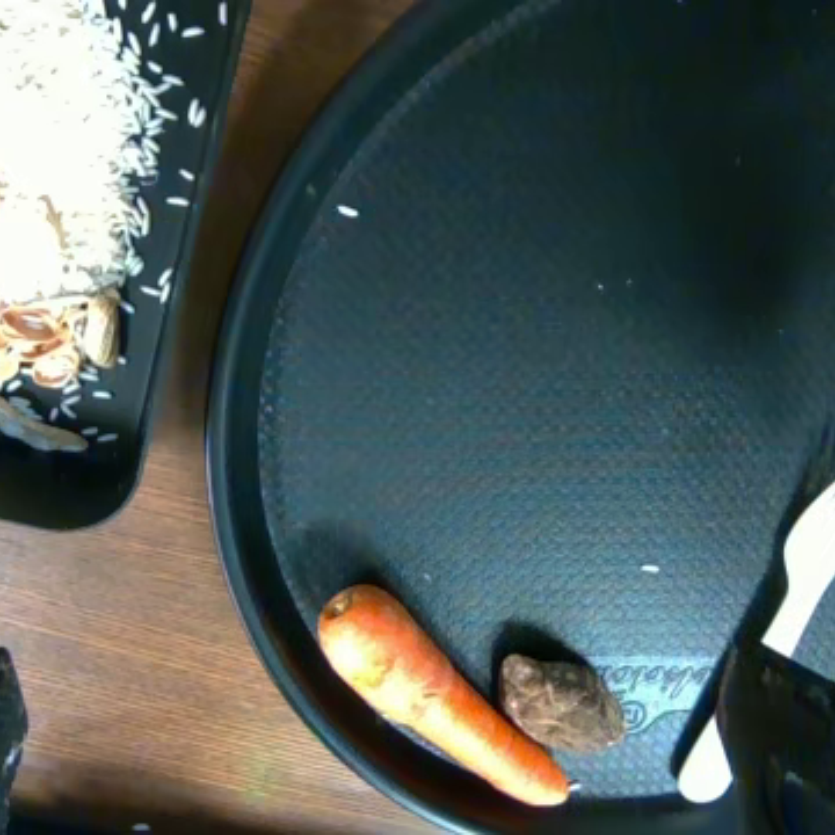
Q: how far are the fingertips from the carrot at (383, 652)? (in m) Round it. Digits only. 0.17
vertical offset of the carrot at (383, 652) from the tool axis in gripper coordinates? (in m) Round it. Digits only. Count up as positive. -0.11
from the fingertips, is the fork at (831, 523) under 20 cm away No.
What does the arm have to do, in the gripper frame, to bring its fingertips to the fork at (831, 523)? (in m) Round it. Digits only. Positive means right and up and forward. (0.18, -0.09, 0.18)
